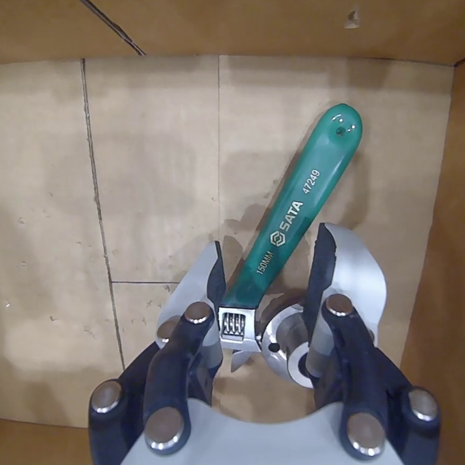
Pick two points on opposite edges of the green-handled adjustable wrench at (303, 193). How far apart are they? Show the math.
Actual size: about 13.1 cm
Endpoints: (230, 348), (346, 104)
Size in the image = sqrt((346 - 230)^2 + (348 - 104)^2) = 270 px
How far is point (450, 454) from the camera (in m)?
0.11
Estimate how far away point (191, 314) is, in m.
0.09
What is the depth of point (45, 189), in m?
0.13
